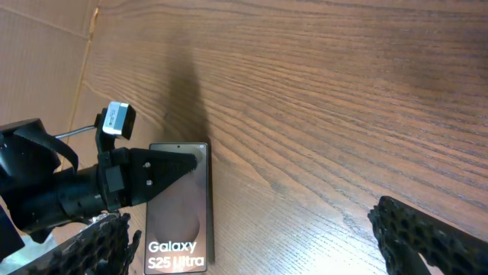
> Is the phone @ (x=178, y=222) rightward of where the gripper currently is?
No.
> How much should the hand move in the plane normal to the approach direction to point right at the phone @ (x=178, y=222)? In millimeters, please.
81 left, 158 down
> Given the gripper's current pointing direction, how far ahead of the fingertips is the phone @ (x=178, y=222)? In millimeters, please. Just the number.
167
